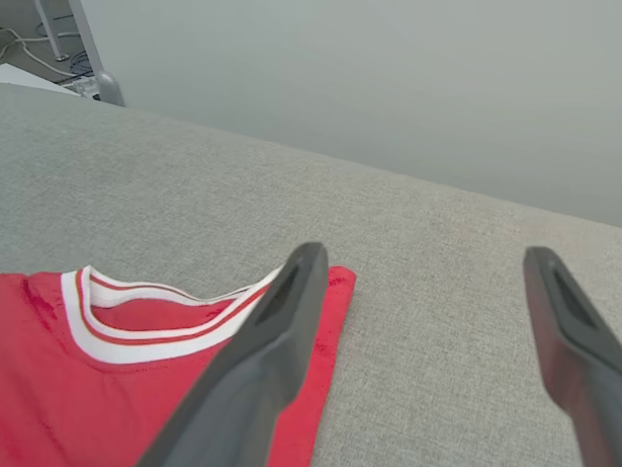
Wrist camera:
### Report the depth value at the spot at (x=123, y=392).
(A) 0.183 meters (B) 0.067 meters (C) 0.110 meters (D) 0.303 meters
D

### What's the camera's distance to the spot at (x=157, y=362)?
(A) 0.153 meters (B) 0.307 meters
B

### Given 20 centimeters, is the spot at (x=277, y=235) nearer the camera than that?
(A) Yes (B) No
B

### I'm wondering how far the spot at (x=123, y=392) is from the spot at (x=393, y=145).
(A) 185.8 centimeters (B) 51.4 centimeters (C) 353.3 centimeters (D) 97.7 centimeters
B

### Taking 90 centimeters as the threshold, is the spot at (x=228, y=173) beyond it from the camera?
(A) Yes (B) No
B

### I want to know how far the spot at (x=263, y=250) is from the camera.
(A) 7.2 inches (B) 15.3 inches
B

